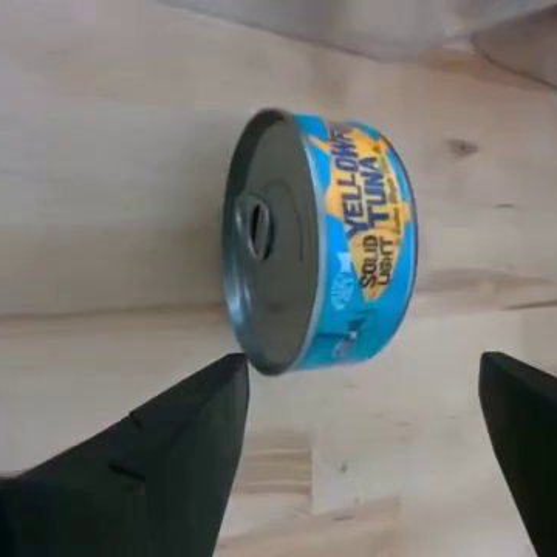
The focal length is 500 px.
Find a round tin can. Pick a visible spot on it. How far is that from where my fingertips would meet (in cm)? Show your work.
Where the fingertips would meet: pixel (369, 370), depth ≈ 11.0 cm
Round tin can: pixel (321, 229), depth ≈ 12.7 cm
Forward = object depth − fingertip depth = 12.7 − 11.0 = 1.7 cm
Right of the fingertips ≈ -1.1 cm
Down from the fingertips ≈ -3.3 cm
Straight-line distance = √(forward² + right² + down²) = √(1.7² + (-1.1)² + (-3.3)²) = 3.9 cm
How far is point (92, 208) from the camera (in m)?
0.178
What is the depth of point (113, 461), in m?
0.061
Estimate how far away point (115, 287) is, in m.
0.183
